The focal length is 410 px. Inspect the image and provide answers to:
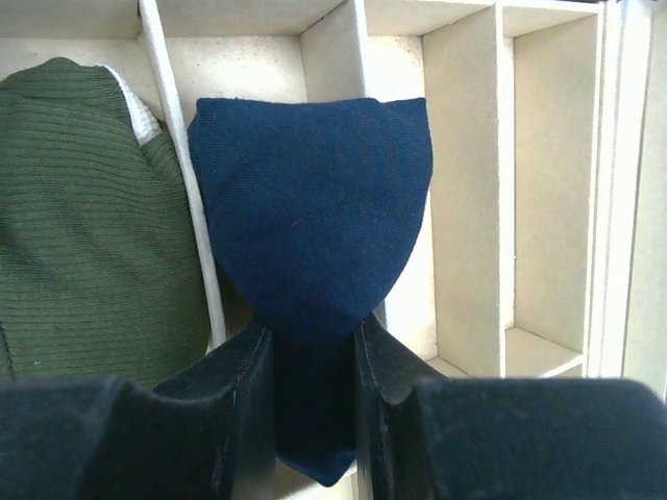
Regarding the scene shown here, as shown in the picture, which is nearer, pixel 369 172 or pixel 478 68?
pixel 369 172

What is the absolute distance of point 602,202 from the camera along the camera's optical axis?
189 mm

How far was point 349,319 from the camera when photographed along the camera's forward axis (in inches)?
4.39

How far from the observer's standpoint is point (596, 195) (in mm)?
188

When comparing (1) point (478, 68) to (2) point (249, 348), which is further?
(1) point (478, 68)

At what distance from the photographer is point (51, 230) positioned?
98 mm

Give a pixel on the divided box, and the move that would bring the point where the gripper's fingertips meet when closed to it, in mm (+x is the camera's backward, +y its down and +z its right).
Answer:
(464, 177), offset (-28, -52, 62)

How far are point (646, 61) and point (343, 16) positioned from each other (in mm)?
142

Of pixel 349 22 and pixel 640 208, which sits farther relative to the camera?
pixel 640 208

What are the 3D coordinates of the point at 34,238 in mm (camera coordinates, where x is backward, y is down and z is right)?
(-98, -3, -73)

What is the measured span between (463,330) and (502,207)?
0.066 meters

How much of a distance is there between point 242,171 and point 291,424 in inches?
2.82

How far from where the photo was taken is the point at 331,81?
5.80 inches

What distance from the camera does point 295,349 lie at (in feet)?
0.367

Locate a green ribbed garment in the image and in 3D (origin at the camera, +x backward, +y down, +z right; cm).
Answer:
(94, 229), at (-10.3, -0.6, -6.1)

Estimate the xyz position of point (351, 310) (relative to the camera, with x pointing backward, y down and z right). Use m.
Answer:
(-0.111, 0.016, 0.004)

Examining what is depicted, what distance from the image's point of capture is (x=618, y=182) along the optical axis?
0.619 feet

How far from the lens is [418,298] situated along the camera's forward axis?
20.8 cm

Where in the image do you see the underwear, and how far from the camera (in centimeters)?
(313, 208), 10.6 centimeters
